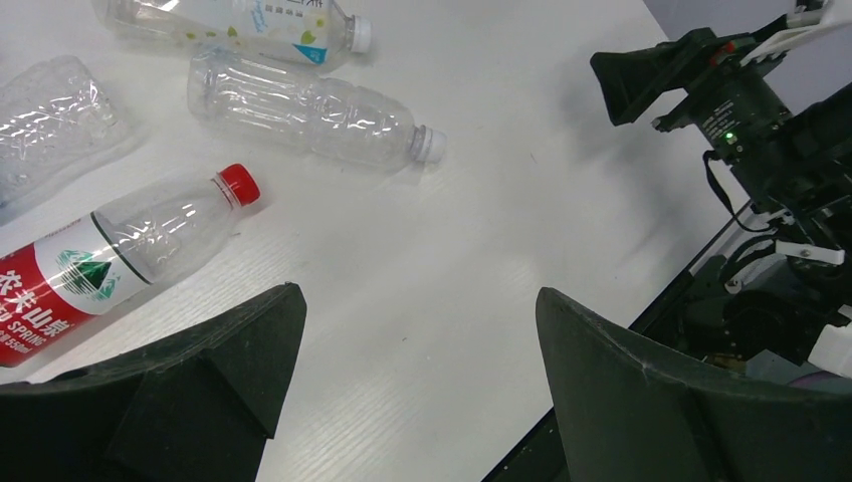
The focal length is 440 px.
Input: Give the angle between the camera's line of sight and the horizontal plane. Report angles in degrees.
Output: 68°
